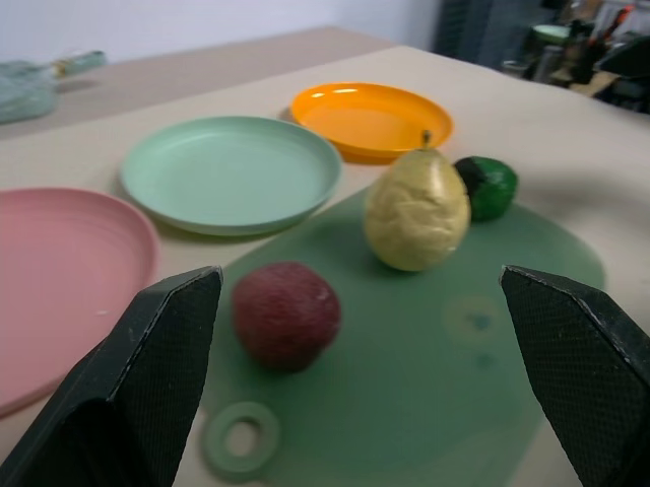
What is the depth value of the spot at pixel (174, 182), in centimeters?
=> From the lens, the spot at pixel (174, 182) is about 35.3 cm away.
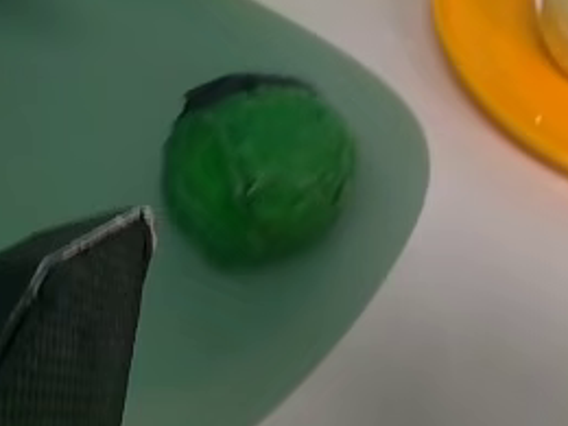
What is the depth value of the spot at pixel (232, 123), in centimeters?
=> From the lens, the spot at pixel (232, 123) is about 24.8 cm away.
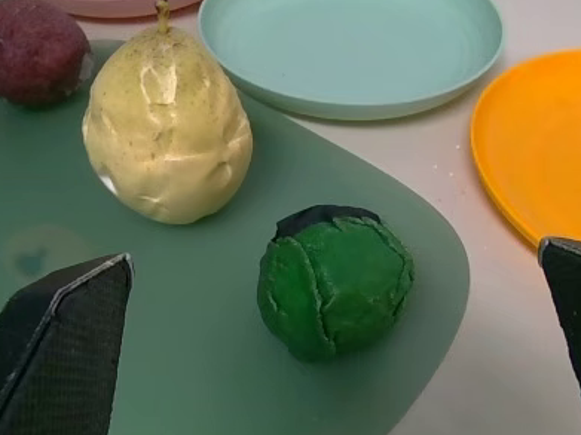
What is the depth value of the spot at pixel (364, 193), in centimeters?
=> From the lens, the spot at pixel (364, 193) is about 28.8 cm away.
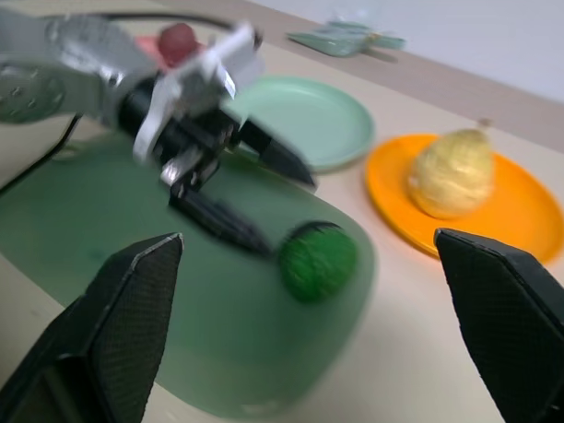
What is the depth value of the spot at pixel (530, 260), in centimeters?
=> From the lens, the spot at pixel (530, 260) is about 7.3 cm away.
